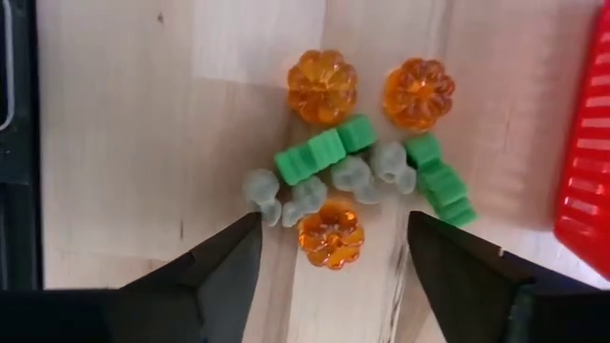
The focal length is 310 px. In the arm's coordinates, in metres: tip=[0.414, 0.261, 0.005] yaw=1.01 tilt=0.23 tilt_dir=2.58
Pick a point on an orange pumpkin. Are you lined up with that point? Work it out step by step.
Orange pumpkin: pixel (330, 235)
Going straight down, the gripper lands at: (340, 222)
Error right in the image ~ -0.004 m
Error up in the image ~ -0.005 m
Image right, in the arm's axes = (cos(yaw), sin(yaw)) = (cos(1.01), sin(1.01)) = (0.532, 0.847)
Image up, in the arm's axes = (-sin(yaw), cos(yaw)) = (-0.847, 0.532)
Move = error right * image right + error up * image up = -0.004 * (0.532, 0.847) + (-0.005) * (-0.847, 0.532) = (0.002, -0.006) m
Target = tip + move = (0.414, 0.261) + (0.002, -0.006) = (0.416, 0.255) m
Distance to move = sqrt(0.002**2 + (-0.006)**2) = 0.006 m
Lined up (within 0.02 m)? 0.006 < 0.02, so yes
